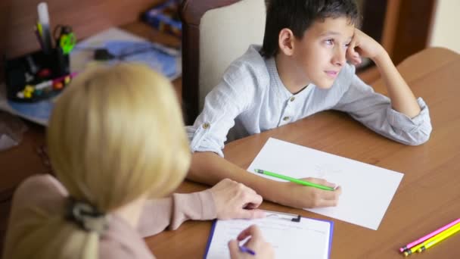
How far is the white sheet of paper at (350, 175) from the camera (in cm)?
193.3
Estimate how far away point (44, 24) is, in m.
2.551
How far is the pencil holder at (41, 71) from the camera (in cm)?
259.5
